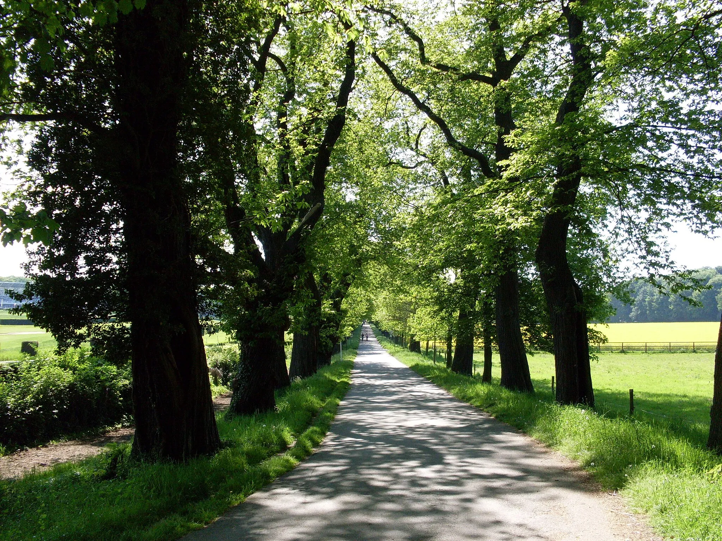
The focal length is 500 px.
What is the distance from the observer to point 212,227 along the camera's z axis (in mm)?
7910

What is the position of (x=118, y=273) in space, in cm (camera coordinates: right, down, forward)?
(-322, 4, 668)

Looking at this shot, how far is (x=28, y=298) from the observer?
6281 millimetres

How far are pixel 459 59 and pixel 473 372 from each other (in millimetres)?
24944

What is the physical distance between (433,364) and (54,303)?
2799 cm

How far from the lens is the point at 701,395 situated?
23.6 m

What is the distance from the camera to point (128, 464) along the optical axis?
21.3 feet

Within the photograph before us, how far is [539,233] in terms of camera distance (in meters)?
13.0

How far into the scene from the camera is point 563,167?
33.7ft

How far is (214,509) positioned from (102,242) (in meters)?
3.71

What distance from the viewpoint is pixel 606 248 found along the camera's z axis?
47.0 feet

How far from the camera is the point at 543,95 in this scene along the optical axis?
12.5 meters

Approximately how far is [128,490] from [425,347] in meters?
59.8

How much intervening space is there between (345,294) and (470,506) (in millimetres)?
22470

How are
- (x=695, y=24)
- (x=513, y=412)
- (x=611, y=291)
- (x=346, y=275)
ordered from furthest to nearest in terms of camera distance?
1. (x=346, y=275)
2. (x=611, y=291)
3. (x=513, y=412)
4. (x=695, y=24)

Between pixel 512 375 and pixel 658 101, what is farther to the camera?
pixel 512 375

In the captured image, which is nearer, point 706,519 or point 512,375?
point 706,519

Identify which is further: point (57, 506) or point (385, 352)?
point (385, 352)

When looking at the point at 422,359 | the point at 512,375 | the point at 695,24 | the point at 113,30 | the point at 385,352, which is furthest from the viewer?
the point at 385,352

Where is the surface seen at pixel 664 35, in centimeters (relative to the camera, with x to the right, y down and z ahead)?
(503, -390, 830)

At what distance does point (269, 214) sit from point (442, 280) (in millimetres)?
12215

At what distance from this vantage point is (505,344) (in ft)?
50.4

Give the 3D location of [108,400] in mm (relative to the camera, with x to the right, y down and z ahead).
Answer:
(-7395, 3813, 14680)
